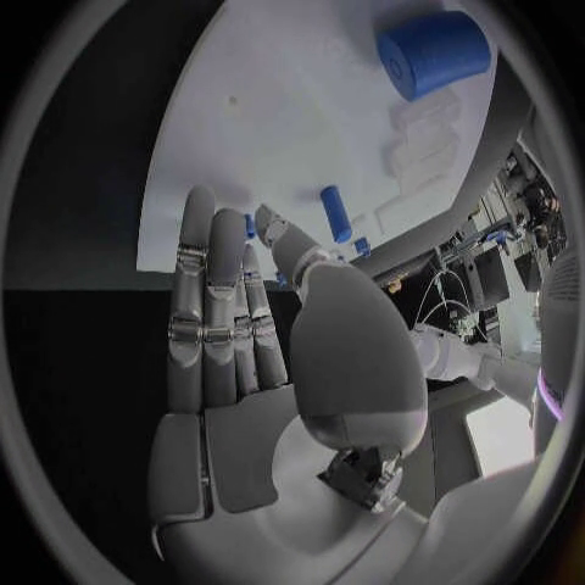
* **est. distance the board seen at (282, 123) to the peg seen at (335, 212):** 66 millimeters
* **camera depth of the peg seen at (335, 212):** 119 millimeters
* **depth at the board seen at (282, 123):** 79 millimeters
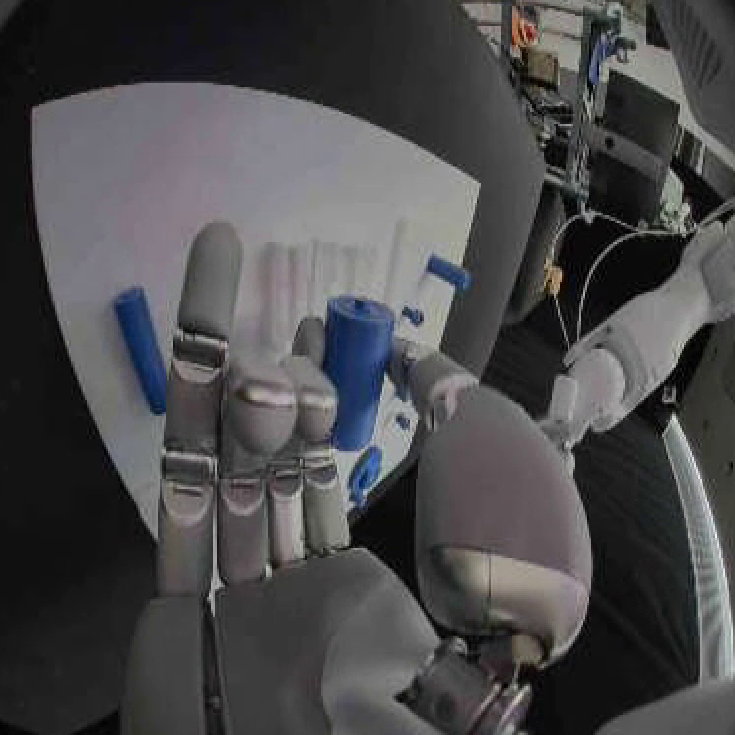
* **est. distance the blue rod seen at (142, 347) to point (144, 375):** 12 millimeters
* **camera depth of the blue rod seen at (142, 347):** 88 millimeters
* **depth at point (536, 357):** 2215 millimeters
